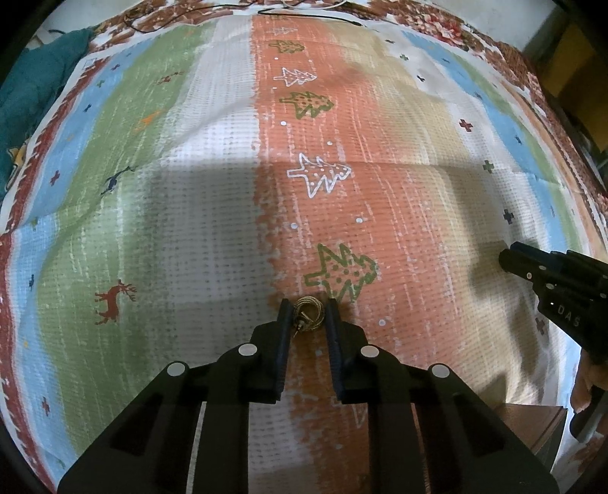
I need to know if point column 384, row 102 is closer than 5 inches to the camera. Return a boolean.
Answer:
False
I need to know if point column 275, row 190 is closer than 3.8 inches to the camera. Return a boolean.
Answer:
False
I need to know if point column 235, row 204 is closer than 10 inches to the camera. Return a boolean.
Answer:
True
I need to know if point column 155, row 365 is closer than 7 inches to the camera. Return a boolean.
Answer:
True
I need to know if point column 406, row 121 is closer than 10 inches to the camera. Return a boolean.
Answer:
True
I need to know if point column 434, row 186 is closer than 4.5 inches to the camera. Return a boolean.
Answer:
False
